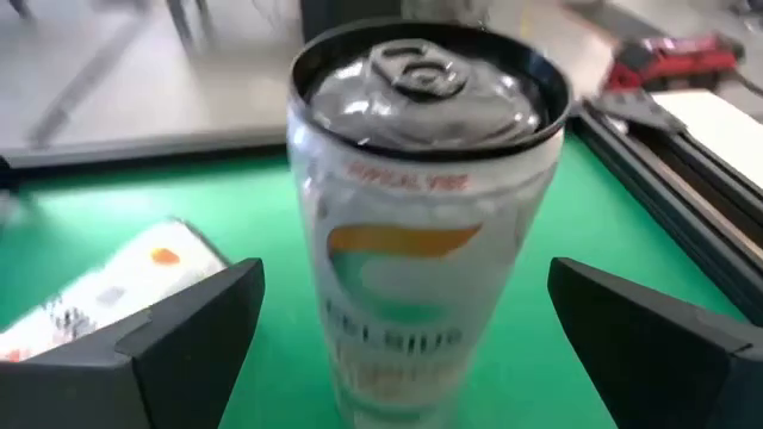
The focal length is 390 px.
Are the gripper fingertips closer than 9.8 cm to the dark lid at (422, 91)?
Yes.
